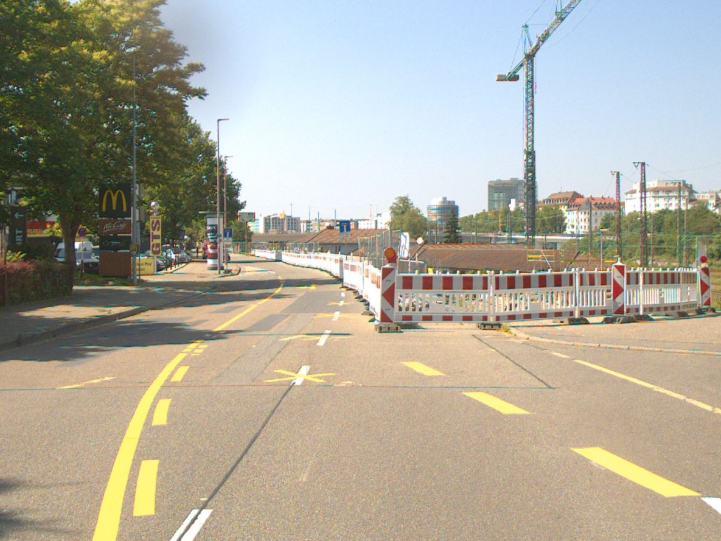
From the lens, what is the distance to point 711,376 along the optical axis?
11636 mm

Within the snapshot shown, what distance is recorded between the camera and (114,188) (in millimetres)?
46141

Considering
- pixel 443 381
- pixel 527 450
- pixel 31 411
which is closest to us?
pixel 527 450

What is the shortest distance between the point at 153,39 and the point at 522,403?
128ft

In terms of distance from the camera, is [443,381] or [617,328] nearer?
[443,381]

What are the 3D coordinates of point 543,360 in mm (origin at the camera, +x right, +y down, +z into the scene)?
(2550, 1198, 13739)

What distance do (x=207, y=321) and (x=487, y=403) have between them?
43.9 feet

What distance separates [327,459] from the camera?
23.6 ft

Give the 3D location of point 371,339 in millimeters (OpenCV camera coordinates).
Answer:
(189, 1133, 16988)

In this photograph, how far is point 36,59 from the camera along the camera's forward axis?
129 feet

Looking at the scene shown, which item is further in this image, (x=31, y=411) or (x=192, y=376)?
(x=192, y=376)

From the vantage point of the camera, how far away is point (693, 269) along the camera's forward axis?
24.7 m

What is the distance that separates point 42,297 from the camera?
29.1 m

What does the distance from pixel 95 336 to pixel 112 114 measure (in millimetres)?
26937

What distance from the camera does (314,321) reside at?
69.9 ft

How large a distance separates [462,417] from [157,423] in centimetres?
271

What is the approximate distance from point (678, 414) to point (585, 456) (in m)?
2.14

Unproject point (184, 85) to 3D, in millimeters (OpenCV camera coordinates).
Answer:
(-8780, -8772, 48691)

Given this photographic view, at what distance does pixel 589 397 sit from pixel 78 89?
35900 millimetres

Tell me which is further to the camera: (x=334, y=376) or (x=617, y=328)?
(x=617, y=328)

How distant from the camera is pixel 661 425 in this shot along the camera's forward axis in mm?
8520

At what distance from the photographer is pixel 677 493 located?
624 centimetres

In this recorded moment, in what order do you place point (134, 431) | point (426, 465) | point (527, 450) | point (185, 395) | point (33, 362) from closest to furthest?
point (426, 465) → point (527, 450) → point (134, 431) → point (185, 395) → point (33, 362)
